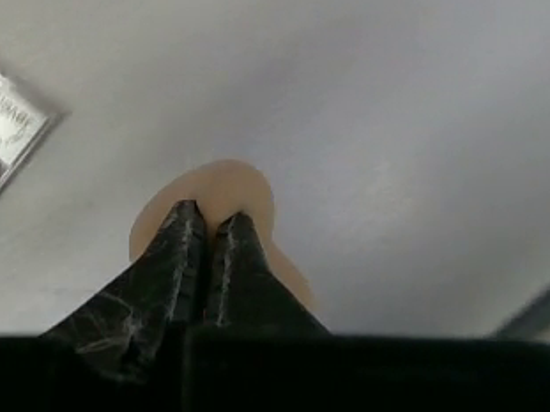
Prompt: From this vantage point, how far off is the point at x=89, y=322?
[A] 0.09 m
[B] 0.14 m
Response: [A]

Prompt: Work out how far the point at x=161, y=329 is from the camera's viewpoint.
[A] 0.31 m
[B] 0.04 m
[C] 0.08 m
[D] 0.16 m
Response: [C]

Prompt: Nearer to camera: the point at x=506, y=326, or the point at x=34, y=310?
[A] the point at x=506, y=326
[B] the point at x=34, y=310
Response: [B]

